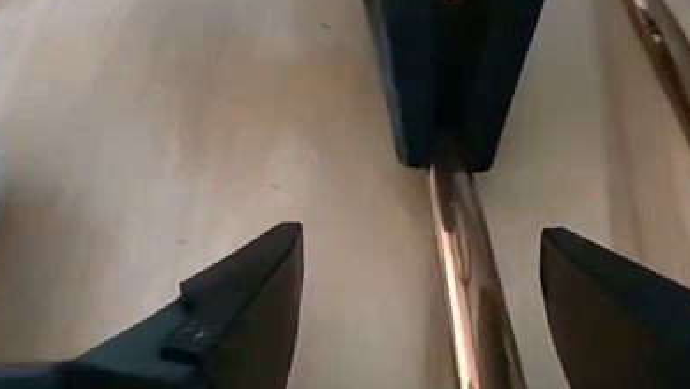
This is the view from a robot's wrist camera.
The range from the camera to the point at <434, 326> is 138 mm.
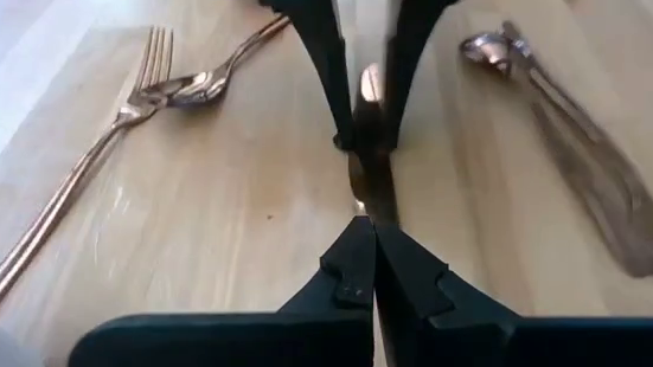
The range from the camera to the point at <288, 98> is 218 mm.
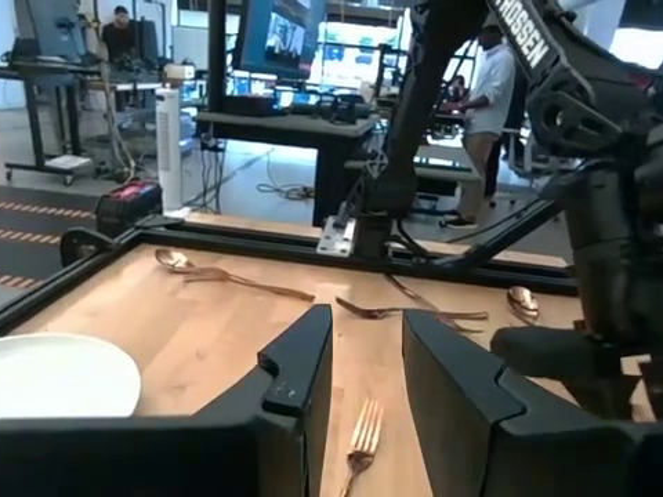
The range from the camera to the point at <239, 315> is 535 mm.
